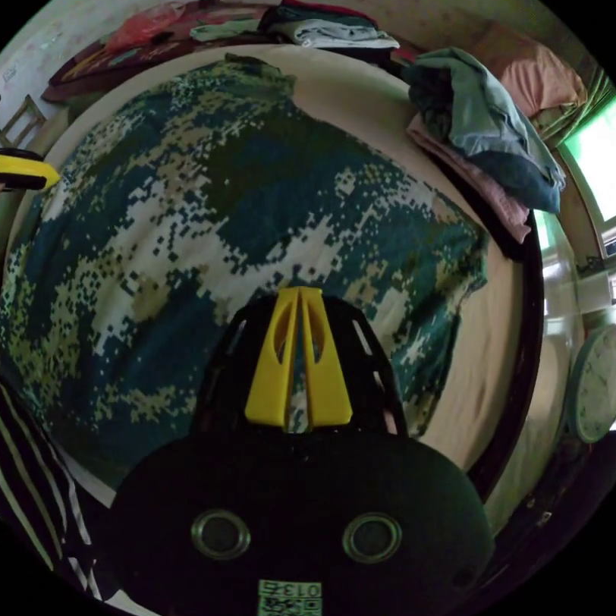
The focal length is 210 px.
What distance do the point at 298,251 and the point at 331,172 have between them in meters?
0.12

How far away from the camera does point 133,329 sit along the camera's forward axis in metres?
0.17

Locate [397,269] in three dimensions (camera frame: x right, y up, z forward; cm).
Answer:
(10.7, 4.4, 24.0)

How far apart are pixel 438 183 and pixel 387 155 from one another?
10.3cm

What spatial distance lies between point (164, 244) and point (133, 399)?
169mm

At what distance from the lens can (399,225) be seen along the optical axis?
24.9 cm

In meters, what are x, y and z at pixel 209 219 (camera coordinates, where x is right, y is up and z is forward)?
(-0.106, 0.095, 0.202)

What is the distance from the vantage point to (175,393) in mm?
178

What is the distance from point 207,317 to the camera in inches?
7.58

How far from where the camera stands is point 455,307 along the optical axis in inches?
9.80

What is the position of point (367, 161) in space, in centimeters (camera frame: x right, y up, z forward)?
(8.8, 20.6, 25.4)

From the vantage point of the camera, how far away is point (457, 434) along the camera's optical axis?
0.24 meters

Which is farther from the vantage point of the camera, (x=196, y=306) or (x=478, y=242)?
(x=478, y=242)

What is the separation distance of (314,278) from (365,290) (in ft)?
0.19

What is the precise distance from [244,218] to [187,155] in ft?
0.44

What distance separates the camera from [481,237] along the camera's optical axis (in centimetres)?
28.2

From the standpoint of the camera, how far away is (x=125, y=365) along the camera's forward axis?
0.17 metres

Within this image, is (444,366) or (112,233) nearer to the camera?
(112,233)

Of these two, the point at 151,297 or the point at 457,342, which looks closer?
the point at 151,297

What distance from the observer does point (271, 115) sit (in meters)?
0.23

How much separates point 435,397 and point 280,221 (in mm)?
286
